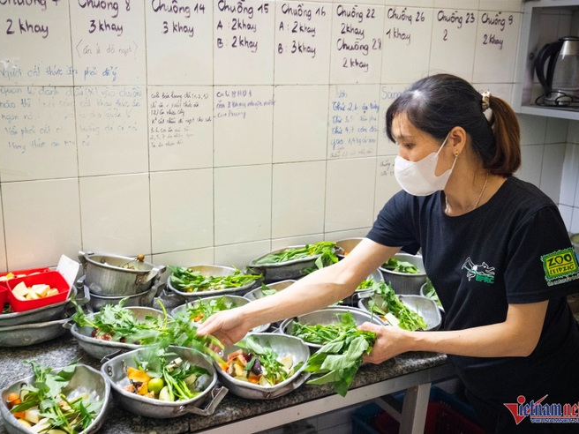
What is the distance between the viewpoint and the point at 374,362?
1.79 metres

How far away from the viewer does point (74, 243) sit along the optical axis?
228 centimetres

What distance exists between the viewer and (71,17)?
2.11 metres

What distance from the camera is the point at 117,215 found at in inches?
91.7

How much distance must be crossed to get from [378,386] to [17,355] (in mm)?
1121

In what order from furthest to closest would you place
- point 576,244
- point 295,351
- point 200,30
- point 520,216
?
1. point 576,244
2. point 200,30
3. point 295,351
4. point 520,216

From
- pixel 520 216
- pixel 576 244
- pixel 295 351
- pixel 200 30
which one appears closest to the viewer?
pixel 520 216

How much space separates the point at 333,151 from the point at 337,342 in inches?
44.0

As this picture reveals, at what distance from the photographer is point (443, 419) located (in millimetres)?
2910

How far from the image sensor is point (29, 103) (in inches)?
82.9

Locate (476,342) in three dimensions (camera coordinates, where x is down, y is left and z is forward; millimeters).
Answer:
(335, -497, 1666)

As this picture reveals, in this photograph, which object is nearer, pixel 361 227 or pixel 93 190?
pixel 93 190

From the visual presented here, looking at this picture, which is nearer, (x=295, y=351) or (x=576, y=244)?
(x=295, y=351)

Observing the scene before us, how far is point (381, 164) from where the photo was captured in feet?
9.46

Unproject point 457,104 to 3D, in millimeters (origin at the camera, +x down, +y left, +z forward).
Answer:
(-297, -444, 1653)

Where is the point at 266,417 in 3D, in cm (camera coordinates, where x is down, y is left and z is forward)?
(57, 7, 177)

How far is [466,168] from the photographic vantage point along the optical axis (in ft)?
5.63

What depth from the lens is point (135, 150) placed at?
7.57 feet

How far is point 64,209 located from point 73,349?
1.73 ft

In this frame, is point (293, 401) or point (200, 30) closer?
point (293, 401)

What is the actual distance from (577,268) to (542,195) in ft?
0.69

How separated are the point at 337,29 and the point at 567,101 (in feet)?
4.04

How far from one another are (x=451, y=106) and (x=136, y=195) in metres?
1.23
